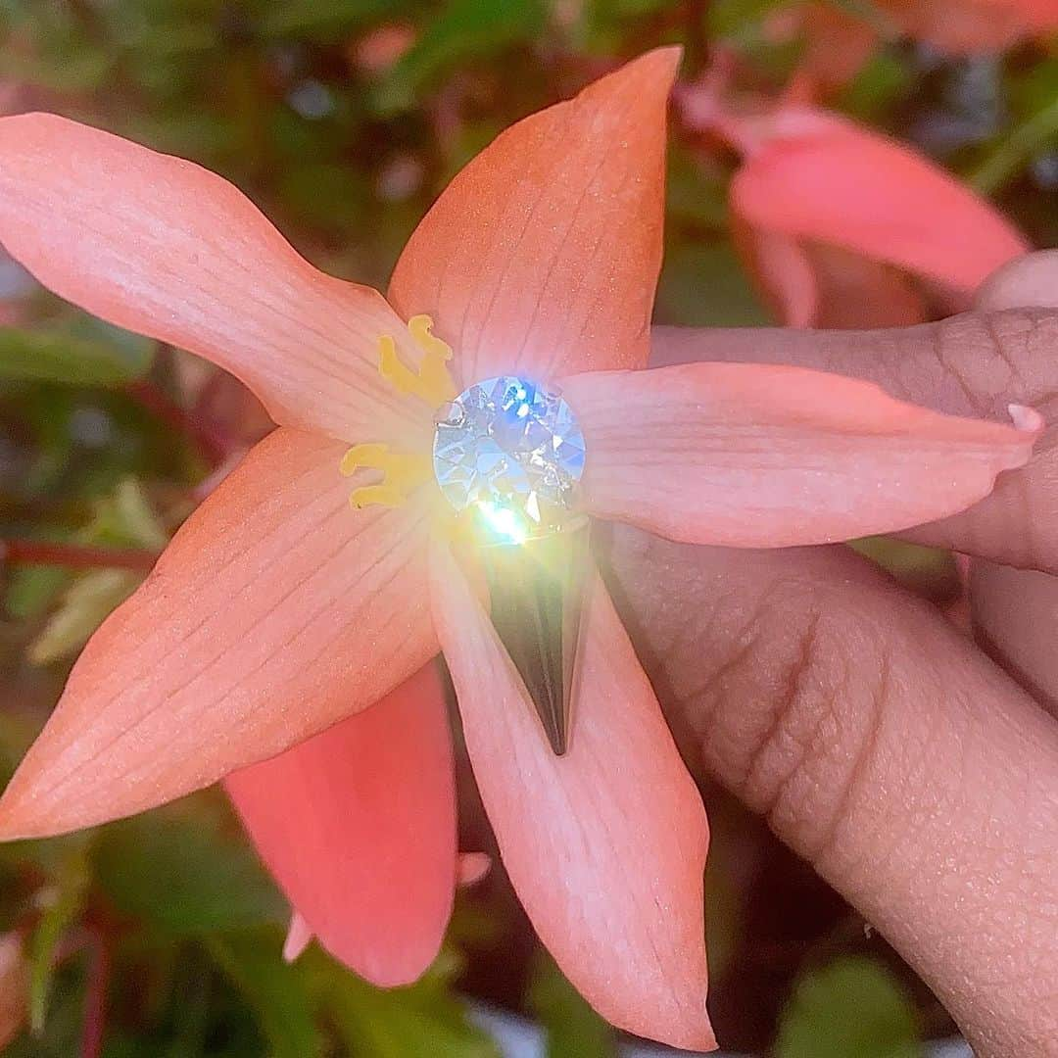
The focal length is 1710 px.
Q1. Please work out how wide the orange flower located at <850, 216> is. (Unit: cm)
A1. 1.9 cm

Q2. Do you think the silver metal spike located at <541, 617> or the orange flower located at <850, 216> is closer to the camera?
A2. the silver metal spike

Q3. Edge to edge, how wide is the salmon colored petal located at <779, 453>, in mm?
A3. 10 mm

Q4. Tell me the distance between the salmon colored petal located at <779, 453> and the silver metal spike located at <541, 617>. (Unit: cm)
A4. 1.9 cm

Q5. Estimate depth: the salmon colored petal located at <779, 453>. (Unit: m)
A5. 0.100 m

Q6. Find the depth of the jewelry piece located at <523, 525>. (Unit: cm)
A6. 10.9 cm

